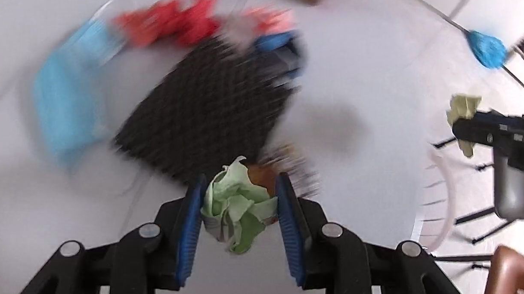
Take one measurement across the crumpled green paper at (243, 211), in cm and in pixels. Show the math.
Real span ≈ 3.0 cm
Opposite edges: (210, 182), (264, 229)
Span in pixels = √((264 - 210)² + (229 - 182)²) = 72 px
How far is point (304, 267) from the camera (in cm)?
6.6
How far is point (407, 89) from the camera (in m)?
0.254
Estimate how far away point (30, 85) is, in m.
0.211
